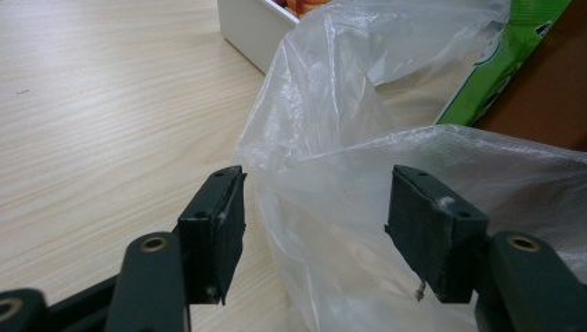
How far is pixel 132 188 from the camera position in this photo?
0.205 meters

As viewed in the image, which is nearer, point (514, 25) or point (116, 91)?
point (514, 25)

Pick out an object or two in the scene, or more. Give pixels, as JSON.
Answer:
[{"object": "clear plastic bag", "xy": [388, 172]}]

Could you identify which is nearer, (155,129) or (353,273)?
(353,273)

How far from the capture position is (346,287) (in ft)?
0.567

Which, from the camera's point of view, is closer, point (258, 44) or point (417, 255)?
point (417, 255)

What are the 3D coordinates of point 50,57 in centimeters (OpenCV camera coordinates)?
(-23.9, -10.7, 29.3)

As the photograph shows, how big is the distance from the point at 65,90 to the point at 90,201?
132 mm

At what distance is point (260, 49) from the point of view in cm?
30.3

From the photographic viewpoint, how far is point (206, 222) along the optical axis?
0.070m

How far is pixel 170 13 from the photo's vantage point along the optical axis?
1.287ft

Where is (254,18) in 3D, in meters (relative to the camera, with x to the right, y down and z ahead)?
(-0.038, -0.143, 0.289)

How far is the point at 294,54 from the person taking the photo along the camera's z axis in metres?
0.165

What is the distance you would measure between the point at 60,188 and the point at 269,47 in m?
0.206

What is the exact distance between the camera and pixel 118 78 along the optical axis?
0.935 feet

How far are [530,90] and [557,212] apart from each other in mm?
55

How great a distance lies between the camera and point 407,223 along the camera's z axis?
0.087 meters

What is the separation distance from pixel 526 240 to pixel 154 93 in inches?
11.43
